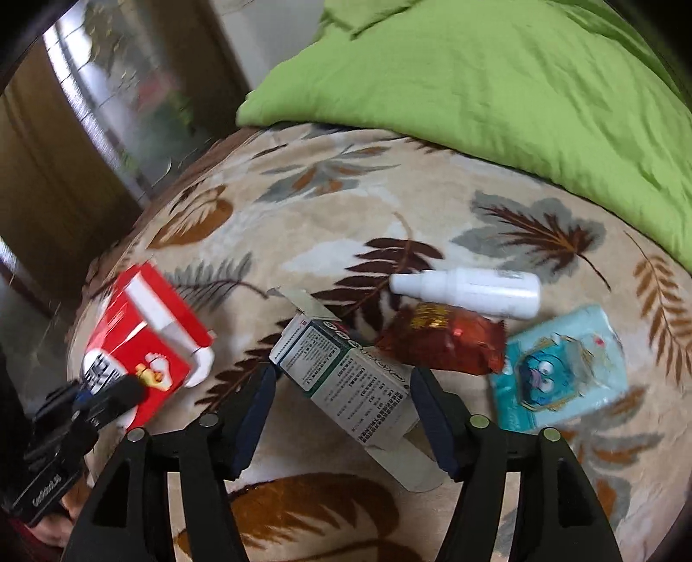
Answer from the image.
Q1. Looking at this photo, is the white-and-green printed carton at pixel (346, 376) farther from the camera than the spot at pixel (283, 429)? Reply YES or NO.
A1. NO

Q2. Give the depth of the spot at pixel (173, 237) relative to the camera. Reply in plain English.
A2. Approximately 309 mm.

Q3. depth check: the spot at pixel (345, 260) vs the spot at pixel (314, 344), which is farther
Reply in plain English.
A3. That's the spot at pixel (345, 260).

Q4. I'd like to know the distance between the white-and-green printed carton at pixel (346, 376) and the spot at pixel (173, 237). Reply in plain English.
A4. My estimate is 327 mm.

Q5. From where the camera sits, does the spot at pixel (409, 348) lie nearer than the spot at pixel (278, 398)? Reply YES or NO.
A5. YES

